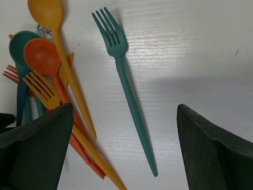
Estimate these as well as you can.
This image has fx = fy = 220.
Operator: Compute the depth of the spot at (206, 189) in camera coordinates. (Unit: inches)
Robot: Estimated at 3.6 inches.
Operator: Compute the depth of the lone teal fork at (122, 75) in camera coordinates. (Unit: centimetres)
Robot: That's 22.3 centimetres.
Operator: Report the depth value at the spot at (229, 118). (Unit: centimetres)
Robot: It's 19.6 centimetres away.
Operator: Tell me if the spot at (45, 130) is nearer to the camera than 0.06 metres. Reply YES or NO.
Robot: NO
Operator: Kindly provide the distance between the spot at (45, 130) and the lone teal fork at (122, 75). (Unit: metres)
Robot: That's roughly 0.126 metres.
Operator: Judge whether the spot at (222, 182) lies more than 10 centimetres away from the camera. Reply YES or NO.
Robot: NO
